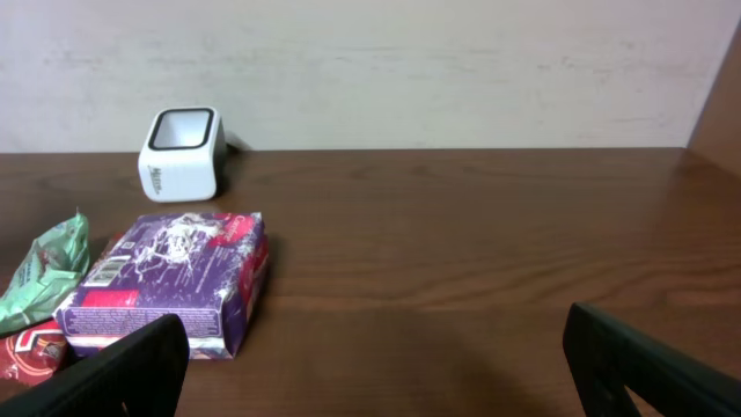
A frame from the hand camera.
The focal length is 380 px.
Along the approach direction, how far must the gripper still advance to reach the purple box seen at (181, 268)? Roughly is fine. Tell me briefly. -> I'd say 16 cm.
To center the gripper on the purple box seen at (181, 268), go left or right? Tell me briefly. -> I'd say left.
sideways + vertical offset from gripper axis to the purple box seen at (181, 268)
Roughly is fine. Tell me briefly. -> You'd move 14 cm left and 8 cm down.
